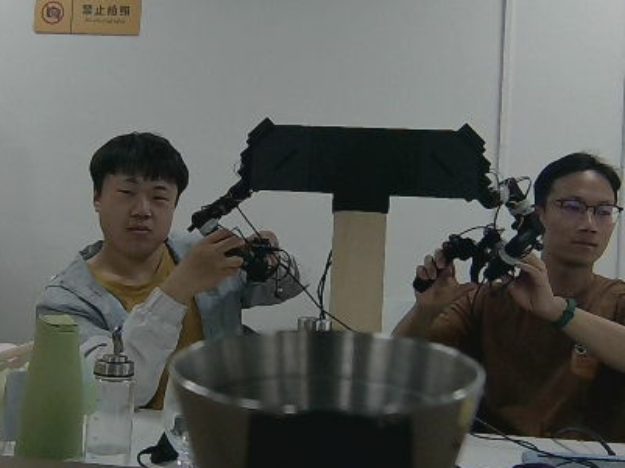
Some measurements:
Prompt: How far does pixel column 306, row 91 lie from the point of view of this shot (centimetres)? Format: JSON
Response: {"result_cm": 265.8}

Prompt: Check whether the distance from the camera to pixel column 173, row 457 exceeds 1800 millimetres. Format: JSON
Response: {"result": false}

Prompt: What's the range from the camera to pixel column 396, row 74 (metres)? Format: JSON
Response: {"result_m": 2.661}

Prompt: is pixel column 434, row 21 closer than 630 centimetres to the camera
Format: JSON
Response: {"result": true}

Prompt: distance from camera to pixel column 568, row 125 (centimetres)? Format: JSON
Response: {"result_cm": 265.0}

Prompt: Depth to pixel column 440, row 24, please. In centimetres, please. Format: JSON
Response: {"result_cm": 266.6}

